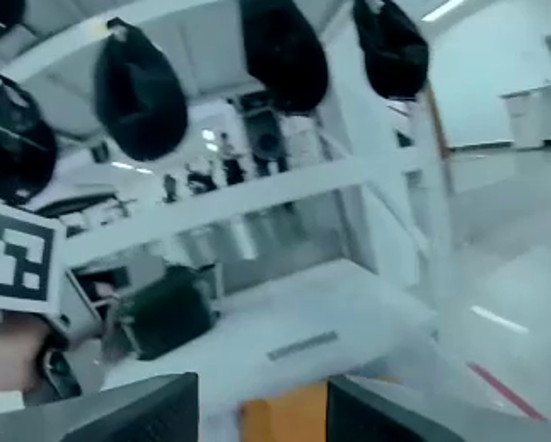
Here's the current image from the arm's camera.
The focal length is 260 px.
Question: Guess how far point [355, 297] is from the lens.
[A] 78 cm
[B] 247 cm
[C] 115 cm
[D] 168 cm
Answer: [A] 78 cm

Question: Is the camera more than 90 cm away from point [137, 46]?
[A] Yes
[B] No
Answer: [B] No

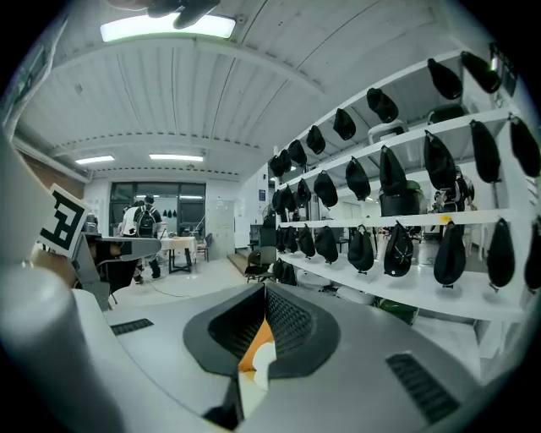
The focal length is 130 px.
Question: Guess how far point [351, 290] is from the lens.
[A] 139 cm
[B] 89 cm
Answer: [B] 89 cm

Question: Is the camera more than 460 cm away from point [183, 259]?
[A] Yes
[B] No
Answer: [B] No

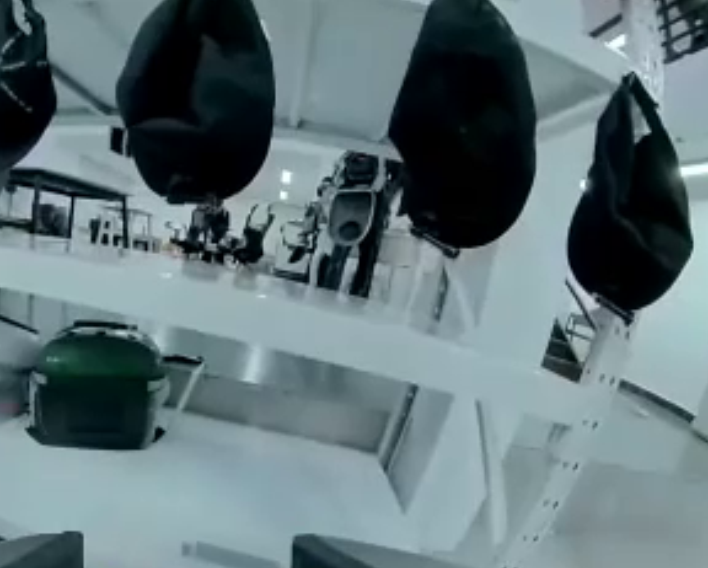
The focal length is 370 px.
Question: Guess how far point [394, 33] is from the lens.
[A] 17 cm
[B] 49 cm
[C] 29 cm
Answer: [B] 49 cm

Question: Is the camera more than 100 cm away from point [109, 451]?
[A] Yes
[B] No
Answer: [B] No

